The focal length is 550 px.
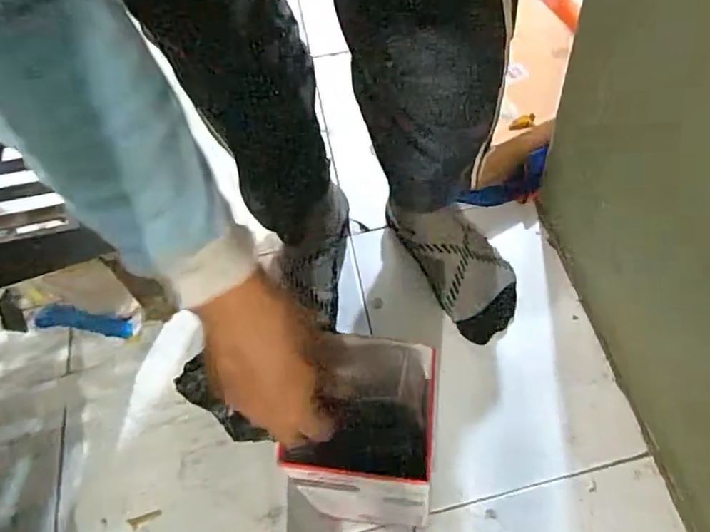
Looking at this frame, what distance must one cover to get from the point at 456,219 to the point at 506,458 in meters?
0.311

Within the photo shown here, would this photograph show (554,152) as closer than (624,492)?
No

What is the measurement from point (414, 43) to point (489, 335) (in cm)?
36.2

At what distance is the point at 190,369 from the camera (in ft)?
1.962

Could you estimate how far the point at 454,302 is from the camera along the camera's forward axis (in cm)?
71.1

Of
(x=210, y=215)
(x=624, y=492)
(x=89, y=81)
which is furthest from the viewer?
(x=624, y=492)

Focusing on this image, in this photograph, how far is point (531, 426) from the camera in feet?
2.096

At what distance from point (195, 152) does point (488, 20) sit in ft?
1.085

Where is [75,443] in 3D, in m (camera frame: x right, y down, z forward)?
(-0.336, 0.217, 0.718)

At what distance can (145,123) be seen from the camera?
33.5 centimetres

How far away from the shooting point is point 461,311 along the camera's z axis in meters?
0.712

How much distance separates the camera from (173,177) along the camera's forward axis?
13.56 inches

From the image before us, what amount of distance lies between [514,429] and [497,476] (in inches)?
2.32

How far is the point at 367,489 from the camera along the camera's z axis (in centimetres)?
47.4

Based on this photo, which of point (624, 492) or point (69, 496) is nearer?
point (624, 492)

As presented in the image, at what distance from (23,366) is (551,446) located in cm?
68.3

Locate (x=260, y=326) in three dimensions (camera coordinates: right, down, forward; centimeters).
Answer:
(-6.2, 4.1, 38.5)

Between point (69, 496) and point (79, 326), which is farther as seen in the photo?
point (79, 326)

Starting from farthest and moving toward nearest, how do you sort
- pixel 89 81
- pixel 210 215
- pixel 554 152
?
pixel 554 152 → pixel 210 215 → pixel 89 81

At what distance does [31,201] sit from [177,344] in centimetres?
25.7

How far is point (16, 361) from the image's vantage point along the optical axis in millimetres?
784

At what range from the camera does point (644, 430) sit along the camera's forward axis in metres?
0.612

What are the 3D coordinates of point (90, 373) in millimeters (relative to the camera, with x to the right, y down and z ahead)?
(-339, 141, 768)
